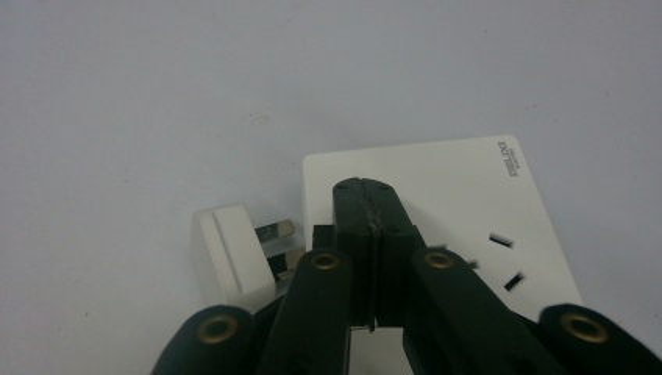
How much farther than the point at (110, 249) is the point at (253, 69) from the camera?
Approx. 1.6 inches.
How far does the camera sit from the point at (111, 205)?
Approx. 5.7 inches.
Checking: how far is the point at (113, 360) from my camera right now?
Approx. 4.7 inches.
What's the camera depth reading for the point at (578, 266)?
Approx. 5.2 inches.
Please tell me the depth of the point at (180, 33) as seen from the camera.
Approx. 7.4 inches.
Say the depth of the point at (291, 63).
Approx. 7.0 inches.
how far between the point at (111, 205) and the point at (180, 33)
Approx. 4.1 inches.
